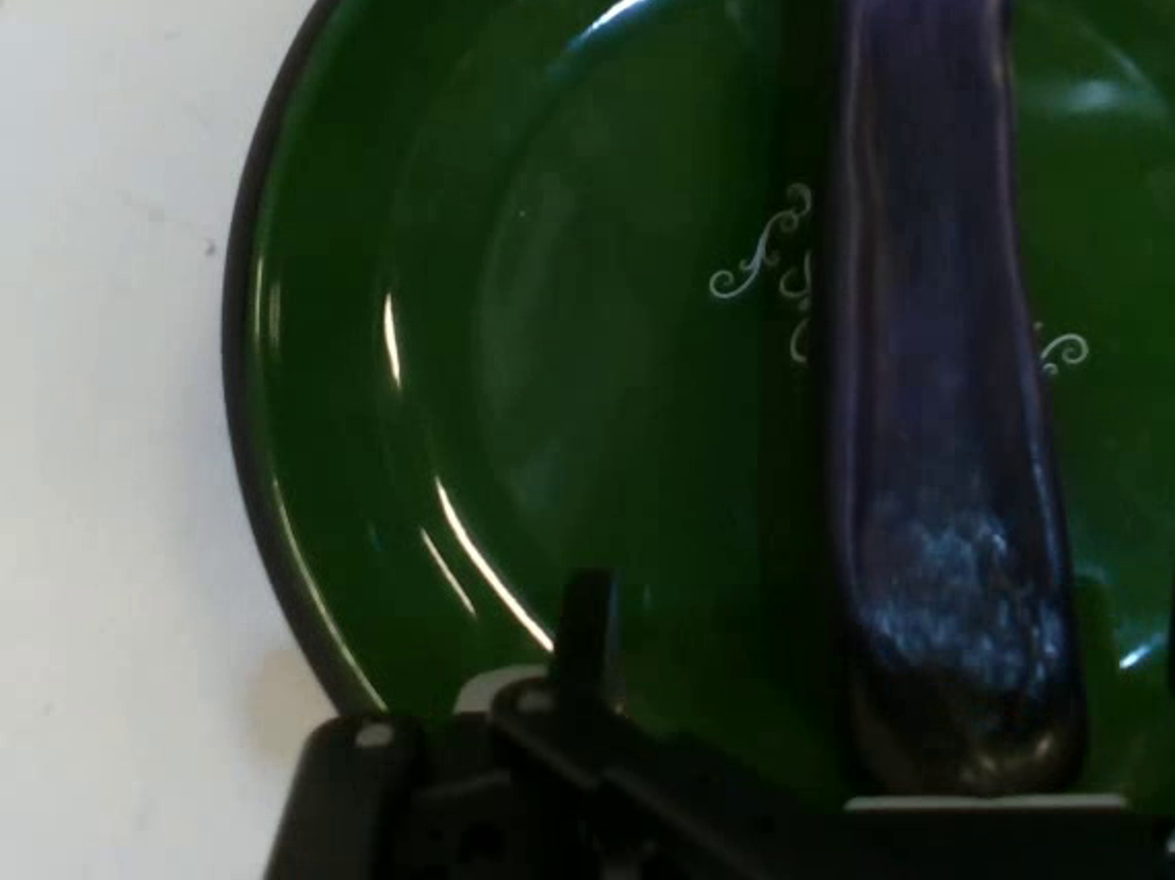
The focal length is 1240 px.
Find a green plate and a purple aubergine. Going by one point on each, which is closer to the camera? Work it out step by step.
Green plate: at (519, 303), depth ≈ 23.7 cm
Purple aubergine: at (943, 494), depth ≈ 19.7 cm
Comparison: 19.7 < 23.7
Closer: purple aubergine
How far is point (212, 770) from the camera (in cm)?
22.8
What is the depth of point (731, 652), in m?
0.22
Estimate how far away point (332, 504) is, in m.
0.21
